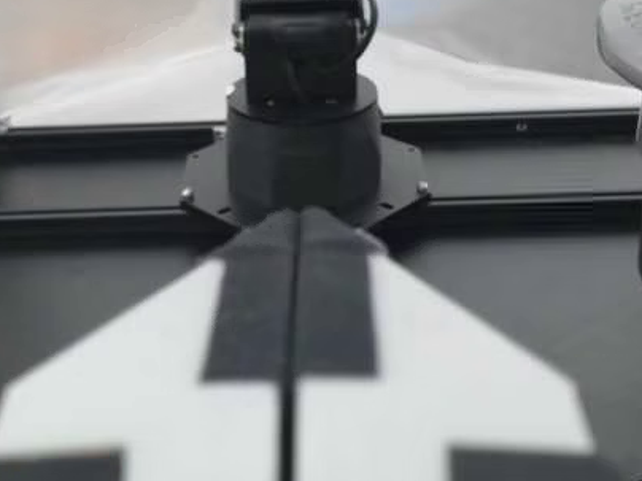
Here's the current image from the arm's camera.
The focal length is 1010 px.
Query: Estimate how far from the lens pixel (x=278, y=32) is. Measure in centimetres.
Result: Roughly 69.0 centimetres.
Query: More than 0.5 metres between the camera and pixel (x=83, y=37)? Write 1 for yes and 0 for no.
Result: 1
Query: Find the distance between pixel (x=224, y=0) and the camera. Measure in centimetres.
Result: Roughly 103.1 centimetres.
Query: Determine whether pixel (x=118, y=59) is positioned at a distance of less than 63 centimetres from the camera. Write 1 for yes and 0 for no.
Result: 0
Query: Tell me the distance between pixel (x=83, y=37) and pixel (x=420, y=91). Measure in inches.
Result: Roughly 13.6 inches.
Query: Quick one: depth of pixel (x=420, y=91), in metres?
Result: Roughly 1.027 metres.
